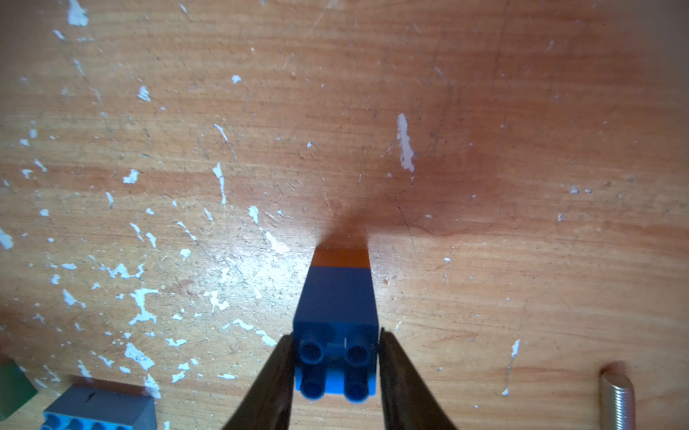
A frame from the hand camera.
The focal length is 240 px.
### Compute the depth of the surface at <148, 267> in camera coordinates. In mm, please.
Relative to the camera, the surface at <148, 267> sits at a depth of 154mm.

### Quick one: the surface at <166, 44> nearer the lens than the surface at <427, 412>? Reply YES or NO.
NO

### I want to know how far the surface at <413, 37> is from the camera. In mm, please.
Relative to the camera, the surface at <413, 37> sits at a depth of 114mm.

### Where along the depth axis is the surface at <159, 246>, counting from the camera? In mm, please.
From where the picture was taken, the surface at <159, 246> is about 149mm away.

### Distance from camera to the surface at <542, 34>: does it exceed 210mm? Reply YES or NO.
NO

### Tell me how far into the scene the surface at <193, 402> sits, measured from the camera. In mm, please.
The surface at <193, 402> is at a depth of 181mm.

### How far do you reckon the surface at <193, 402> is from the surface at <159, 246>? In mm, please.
The actual distance between the surface at <193, 402> and the surface at <159, 246> is close to 119mm.

